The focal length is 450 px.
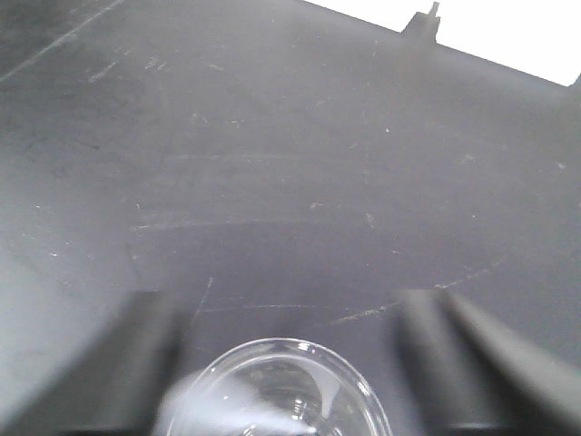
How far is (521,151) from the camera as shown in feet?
1.12

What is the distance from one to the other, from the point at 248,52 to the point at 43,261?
0.793 ft

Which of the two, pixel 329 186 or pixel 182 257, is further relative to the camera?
pixel 329 186

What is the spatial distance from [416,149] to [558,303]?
13.7 cm

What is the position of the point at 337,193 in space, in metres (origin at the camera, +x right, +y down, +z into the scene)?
(0.033, -0.007, 0.311)

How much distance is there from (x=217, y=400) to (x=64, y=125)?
0.24 m

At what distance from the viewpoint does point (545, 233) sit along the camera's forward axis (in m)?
0.30

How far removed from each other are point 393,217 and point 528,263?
87mm

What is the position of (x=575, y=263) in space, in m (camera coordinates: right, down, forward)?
(0.179, 0.038, 0.284)

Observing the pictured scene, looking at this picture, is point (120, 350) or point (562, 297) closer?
point (120, 350)

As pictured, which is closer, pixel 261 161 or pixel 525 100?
pixel 261 161

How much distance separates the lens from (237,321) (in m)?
0.25

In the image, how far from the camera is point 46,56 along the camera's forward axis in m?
0.39

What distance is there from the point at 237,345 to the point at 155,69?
25.7 centimetres

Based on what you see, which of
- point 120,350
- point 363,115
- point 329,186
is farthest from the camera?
point 363,115

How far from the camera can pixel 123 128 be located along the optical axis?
0.34 metres

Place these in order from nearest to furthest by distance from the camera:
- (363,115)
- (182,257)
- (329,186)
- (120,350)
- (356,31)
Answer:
(120,350), (182,257), (329,186), (363,115), (356,31)

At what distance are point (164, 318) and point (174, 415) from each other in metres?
0.12

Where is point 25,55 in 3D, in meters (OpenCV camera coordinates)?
(-0.229, -0.128, 0.391)

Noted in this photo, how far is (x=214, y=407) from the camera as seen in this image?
0.21 meters

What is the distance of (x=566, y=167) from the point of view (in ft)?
1.10

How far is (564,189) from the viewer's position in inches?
12.68

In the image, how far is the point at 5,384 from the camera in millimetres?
223
